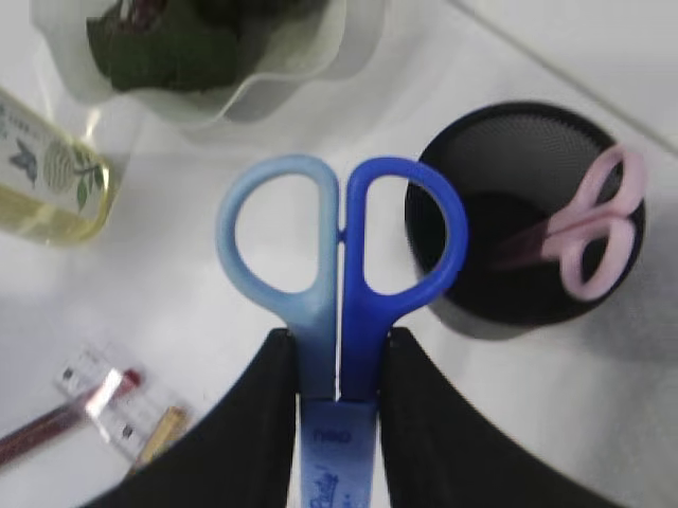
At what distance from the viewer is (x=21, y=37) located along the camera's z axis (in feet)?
1.27

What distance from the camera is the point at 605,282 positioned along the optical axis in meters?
0.17

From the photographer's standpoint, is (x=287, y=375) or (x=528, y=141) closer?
(x=287, y=375)

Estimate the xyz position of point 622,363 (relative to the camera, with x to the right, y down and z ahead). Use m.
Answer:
(0.141, 0.065, 0.263)

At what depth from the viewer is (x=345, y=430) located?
116mm

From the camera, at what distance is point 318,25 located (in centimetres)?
33.7

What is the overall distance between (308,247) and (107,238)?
0.13m

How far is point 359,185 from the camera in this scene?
0.11 metres

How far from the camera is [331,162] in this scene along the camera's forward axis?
0.32m

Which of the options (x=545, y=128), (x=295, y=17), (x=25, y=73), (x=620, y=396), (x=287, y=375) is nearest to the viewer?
(x=287, y=375)

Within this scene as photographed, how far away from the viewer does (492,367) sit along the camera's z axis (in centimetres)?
27.4

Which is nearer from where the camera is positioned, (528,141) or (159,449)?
(528,141)

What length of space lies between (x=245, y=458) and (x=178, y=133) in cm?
30.5

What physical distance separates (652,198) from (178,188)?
276mm

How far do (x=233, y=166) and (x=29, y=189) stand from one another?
0.367 ft

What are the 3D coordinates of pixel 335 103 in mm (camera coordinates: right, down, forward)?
(-4, -83, 329)

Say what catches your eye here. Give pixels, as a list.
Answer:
- blue scissors (341, 259)

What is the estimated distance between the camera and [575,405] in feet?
0.86
